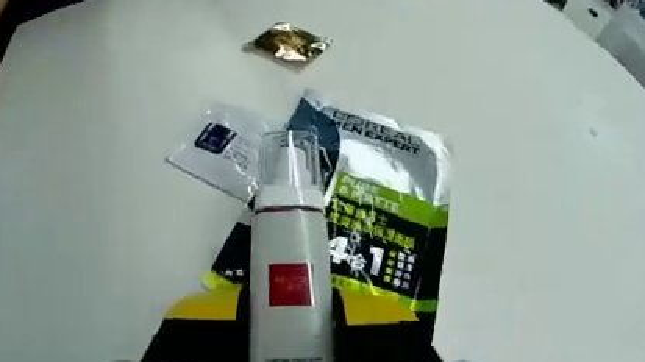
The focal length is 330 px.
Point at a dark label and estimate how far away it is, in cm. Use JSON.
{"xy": [213, 144], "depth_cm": 20.7}
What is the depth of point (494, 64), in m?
0.328
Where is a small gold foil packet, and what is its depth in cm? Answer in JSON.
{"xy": [291, 42], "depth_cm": 30.0}
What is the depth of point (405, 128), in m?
0.234
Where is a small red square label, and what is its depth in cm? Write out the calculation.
Location: (291, 273)
Edges: (269, 284), (310, 284)
Span in pixels = 310 - 269 = 41 px
Real span ≈ 1.3 cm
Distance from the camera = focal length * real span / span in pixels = 330 * 1.3 / 41 = 10.5 cm
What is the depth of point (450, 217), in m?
0.187
